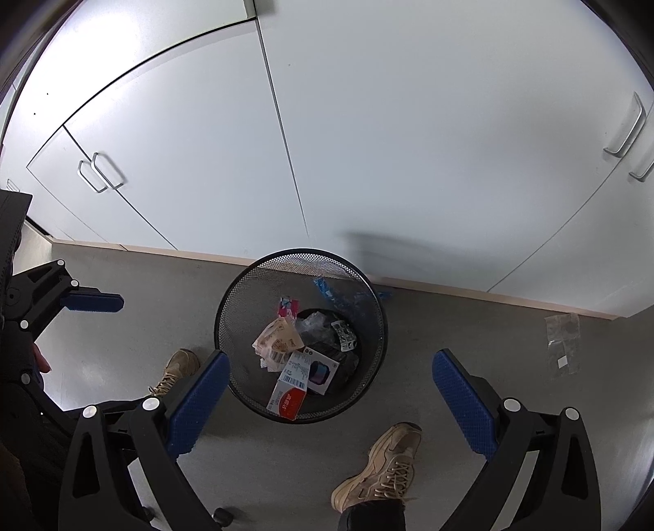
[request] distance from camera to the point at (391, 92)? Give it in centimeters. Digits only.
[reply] 12.9
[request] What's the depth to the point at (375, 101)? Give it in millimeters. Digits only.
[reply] 139
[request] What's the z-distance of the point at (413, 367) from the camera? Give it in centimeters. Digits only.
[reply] 50.0
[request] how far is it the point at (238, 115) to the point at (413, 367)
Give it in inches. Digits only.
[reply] 20.7
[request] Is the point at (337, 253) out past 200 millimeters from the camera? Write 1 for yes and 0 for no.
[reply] 1
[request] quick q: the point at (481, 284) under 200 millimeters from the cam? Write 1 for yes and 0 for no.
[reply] 0
